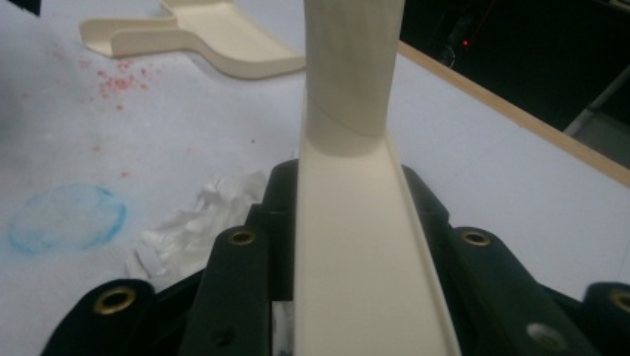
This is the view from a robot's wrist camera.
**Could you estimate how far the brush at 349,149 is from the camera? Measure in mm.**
The depth is 95 millimeters.

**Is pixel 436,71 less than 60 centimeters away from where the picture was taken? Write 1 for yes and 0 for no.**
1

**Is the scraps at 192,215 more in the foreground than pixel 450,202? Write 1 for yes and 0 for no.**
1

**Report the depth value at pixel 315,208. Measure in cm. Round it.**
8 centimeters from the camera.

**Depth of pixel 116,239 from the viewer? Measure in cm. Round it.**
Roughly 16 centimeters from the viewpoint.

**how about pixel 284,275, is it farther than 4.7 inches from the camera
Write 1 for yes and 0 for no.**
0

